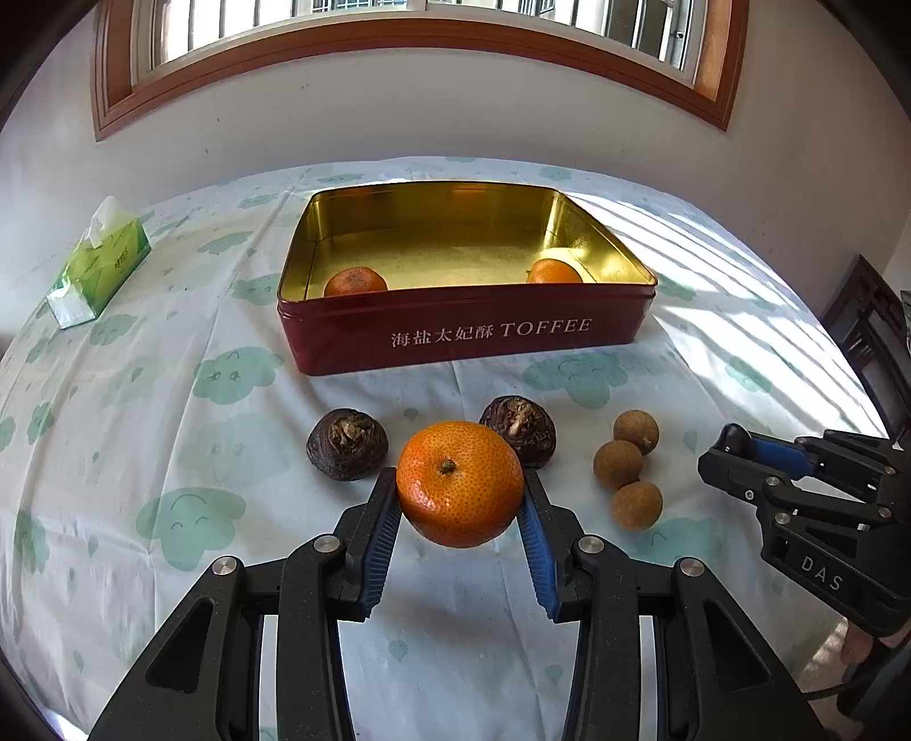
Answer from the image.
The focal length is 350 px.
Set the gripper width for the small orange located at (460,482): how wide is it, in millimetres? 38 millimetres.
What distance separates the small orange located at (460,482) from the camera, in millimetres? 96 millimetres.
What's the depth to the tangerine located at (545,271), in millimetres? 227 millimetres.
